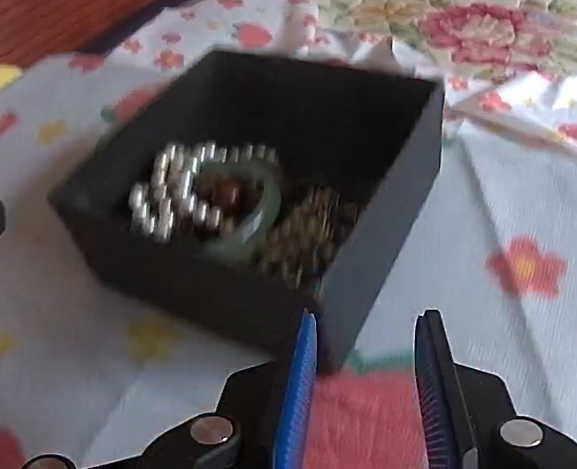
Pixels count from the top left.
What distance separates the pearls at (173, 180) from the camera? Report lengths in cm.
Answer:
24.7
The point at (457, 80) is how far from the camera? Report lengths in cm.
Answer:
79.9
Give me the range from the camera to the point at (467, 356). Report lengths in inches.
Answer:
7.7
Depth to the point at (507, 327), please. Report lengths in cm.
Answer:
20.0
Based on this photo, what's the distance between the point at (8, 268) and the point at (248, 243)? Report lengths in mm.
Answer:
149
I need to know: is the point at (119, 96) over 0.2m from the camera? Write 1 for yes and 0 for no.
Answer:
1
